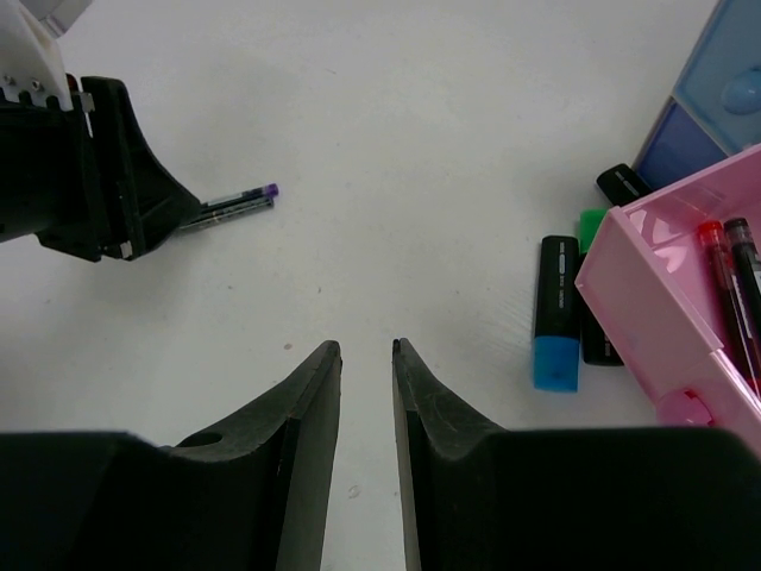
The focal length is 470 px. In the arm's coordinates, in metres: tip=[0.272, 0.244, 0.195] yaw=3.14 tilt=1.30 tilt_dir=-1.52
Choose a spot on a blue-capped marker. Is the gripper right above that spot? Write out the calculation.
Blue-capped marker: pixel (558, 314)
Spot straight below the gripper: (423, 426)
Gap right in the image ~ 0.090 m
Gap up in the image ~ 0.063 m
Image right, in the arm's axes = (cos(yaw), sin(yaw)) = (cos(3.14), sin(3.14)) = (-1.000, 0.002)
Image up, in the arm's axes = (-sin(yaw), cos(yaw)) = (-0.002, -1.000)
Move = gap right * image right + gap up * image up = 0.090 * (-1.000, 0.002) + 0.063 * (-0.002, -1.000) = (-0.090, -0.063) m
Goal = tip + move = (0.272, 0.244) + (-0.090, -0.063) = (0.182, 0.181) m
Length of the move = sqrt((-0.090)**2 + (-0.063)**2) = 0.110 m
Lined up (within 0.02 m)? 0.110 >= 0.02, so no
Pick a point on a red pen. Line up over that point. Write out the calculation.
Red pen: pixel (719, 278)
Spot straight below the gripper: (423, 426)
Gap right in the image ~ 0.150 m
Gap up in the image ~ 0.048 m
Image right, in the arm's axes = (cos(yaw), sin(yaw)) = (cos(3.14), sin(3.14)) = (-1.000, 0.002)
Image up, in the arm's axes = (-sin(yaw), cos(yaw)) = (-0.002, -1.000)
Move = gap right * image right + gap up * image up = 0.150 * (-1.000, 0.002) + 0.048 * (-0.002, -1.000) = (-0.150, -0.048) m
Goal = tip + move = (0.272, 0.244) + (-0.150, -0.048) = (0.122, 0.196) m
Length of the move = sqrt((-0.150)**2 + (-0.048)**2) = 0.157 m
Lined up already (within 0.02 m)? 0.157 >= 0.02, so no
